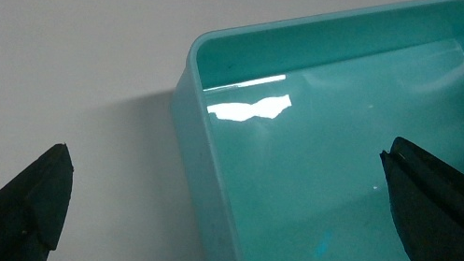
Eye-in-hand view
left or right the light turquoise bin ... Right
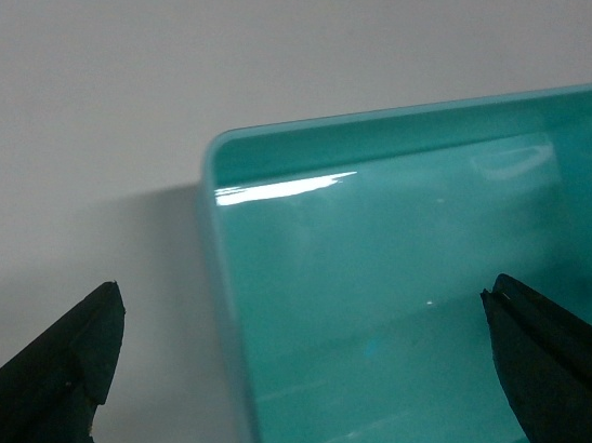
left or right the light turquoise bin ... Right
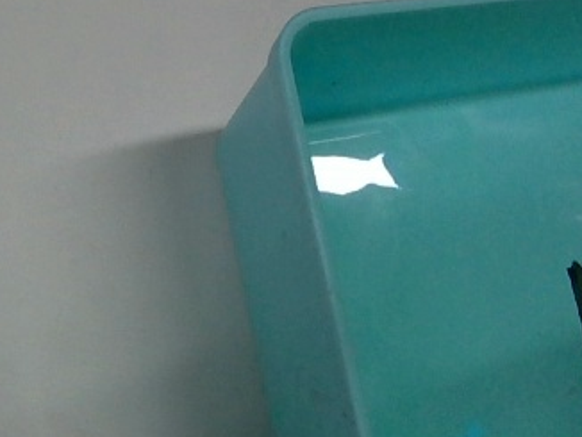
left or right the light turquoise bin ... Right
